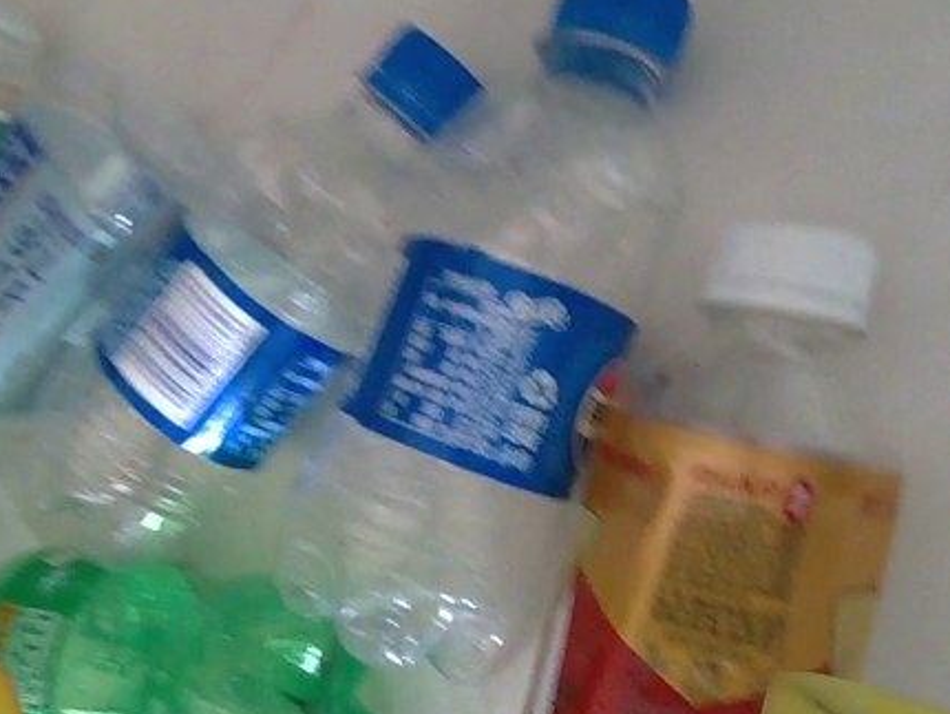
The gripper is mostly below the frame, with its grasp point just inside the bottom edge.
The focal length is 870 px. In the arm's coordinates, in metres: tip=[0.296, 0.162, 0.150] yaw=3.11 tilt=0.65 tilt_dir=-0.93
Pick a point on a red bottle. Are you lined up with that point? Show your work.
Red bottle: pixel (690, 624)
Spot straight below the gripper: (570, 587)
Error right in the image ~ 0.023 m
Error up in the image ~ -0.003 m
Image right, in the arm's axes = (cos(yaw), sin(yaw)) = (cos(3.11), sin(3.11)) = (-1.000, 0.032)
Image up, in the arm's axes = (-sin(yaw), cos(yaw)) = (-0.032, -1.000)
Move = error right * image right + error up * image up = 0.023 * (-1.000, 0.032) + (-0.003) * (-0.032, -1.000) = (-0.023, 0.004) m
Goal = tip + move = (0.296, 0.162) + (-0.023, 0.004) = (0.273, 0.166) m
Distance to move = sqrt((-0.023)**2 + 0.004**2) = 0.023 m
Lined up (within 0.02 m)? 0.023 >= 0.02, so no
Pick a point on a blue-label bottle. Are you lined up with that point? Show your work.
Blue-label bottle: pixel (493, 370)
Spot straight below the gripper: (570, 587)
Error right in the image ~ -0.013 m
Error up in the image ~ 0.043 m
Image right, in the arm's axes = (cos(yaw), sin(yaw)) = (cos(3.11), sin(3.11)) = (-1.000, 0.032)
Image up, in the arm's axes = (-sin(yaw), cos(yaw)) = (-0.032, -1.000)
Move = error right * image right + error up * image up = -0.013 * (-1.000, 0.032) + 0.043 * (-0.032, -1.000) = (0.012, -0.043) m
Goal = tip + move = (0.296, 0.162) + (0.012, -0.043) = (0.308, 0.119) m
Distance to move = sqrt(0.012**2 + (-0.043)**2) = 0.045 m
Lined up (within 0.02 m)? 0.045 >= 0.02, so no
